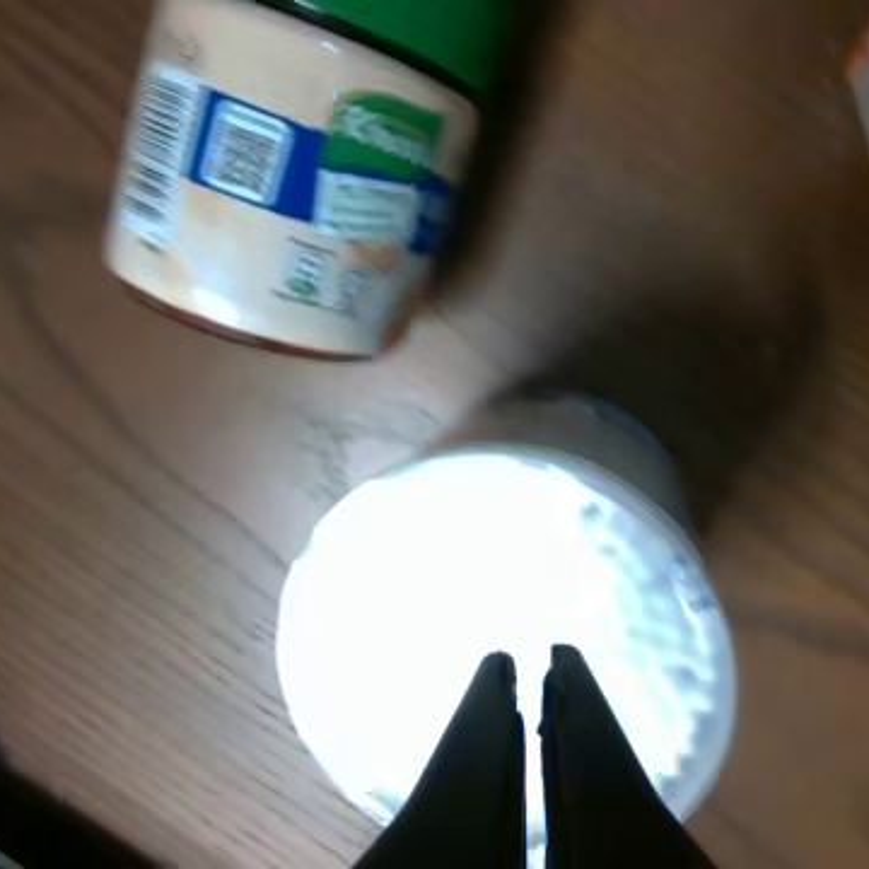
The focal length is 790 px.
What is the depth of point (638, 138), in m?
0.191
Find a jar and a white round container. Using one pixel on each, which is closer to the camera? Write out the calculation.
Jar: pixel (302, 119), depth ≈ 13.9 cm
White round container: pixel (512, 546), depth ≈ 11.8 cm
Comparison: 11.8 < 13.9
Closer to the camera: white round container
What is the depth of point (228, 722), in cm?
24.4
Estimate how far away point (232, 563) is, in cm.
23.2
